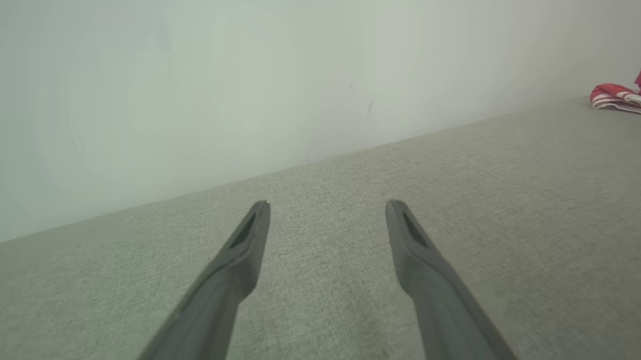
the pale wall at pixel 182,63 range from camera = 38.6cm
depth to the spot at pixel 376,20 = 43.9cm
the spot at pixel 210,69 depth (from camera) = 39.9cm
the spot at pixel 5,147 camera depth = 35.9cm
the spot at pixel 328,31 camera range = 42.5cm
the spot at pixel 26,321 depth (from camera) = 16.6cm
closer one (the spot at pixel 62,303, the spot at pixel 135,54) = The spot at pixel 62,303
